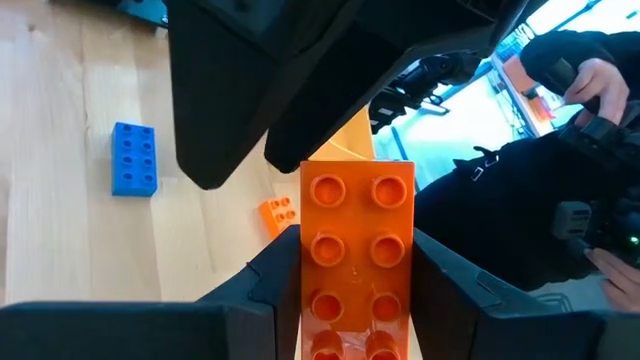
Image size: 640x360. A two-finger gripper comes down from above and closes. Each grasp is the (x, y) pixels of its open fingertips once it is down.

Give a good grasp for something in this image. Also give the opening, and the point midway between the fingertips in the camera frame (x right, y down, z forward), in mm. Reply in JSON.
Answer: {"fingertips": [[96, 159], [163, 166]], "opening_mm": 55, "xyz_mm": [-176, -18, 296]}

